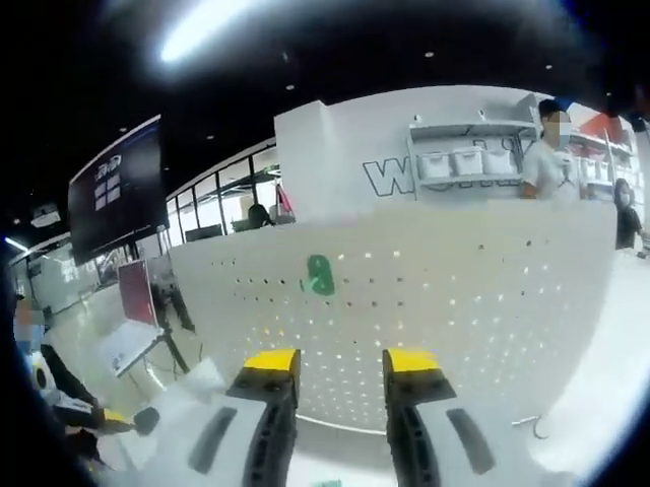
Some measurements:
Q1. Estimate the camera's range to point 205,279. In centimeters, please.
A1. 30

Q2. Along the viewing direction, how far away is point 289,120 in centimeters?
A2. 253

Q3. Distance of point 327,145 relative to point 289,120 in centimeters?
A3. 71

